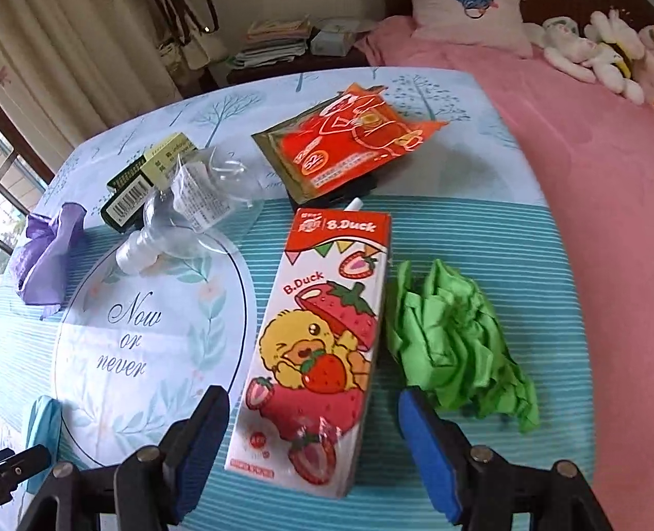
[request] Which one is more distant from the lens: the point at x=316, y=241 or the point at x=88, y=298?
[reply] The more distant is the point at x=88, y=298.
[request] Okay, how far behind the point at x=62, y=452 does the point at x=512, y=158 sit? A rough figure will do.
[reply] The point at x=512, y=158 is farther by 8 cm.
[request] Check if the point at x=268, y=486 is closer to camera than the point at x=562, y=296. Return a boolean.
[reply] True
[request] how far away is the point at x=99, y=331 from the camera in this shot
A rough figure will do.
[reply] 20 cm.
